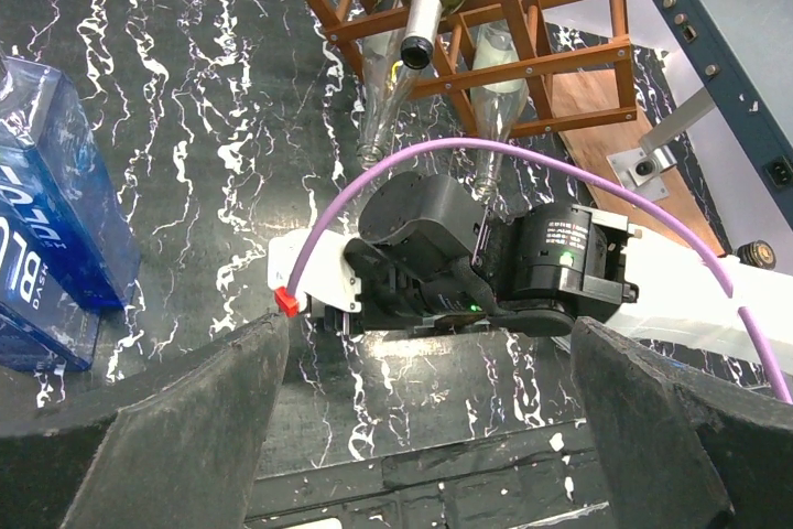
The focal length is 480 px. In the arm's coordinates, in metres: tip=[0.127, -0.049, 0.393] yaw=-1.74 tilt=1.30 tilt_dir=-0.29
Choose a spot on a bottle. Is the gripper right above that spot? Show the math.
Bottle: pixel (40, 160)
Where the gripper would land: (279, 425)
Error right in the image ≈ -0.160 m
Error up in the image ≈ 0.100 m
Image right, in the arm's axes = (cos(yaw), sin(yaw)) = (cos(-1.74), sin(-1.74)) = (-0.168, -0.986)
Image up, in the arm's axes = (-sin(yaw), cos(yaw)) = (0.986, -0.168)
Move = error right * image right + error up * image up = -0.160 * (-0.168, -0.986) + 0.100 * (0.986, -0.168) = (0.125, 0.141) m
New position = tip + move = (0.127, -0.049) + (0.125, 0.141) = (0.252, 0.092) m
Length of the move = sqrt(0.125^2 + 0.141^2) = 0.188 m
Lined up (within 0.02 m)? 0.188 >= 0.02, so no
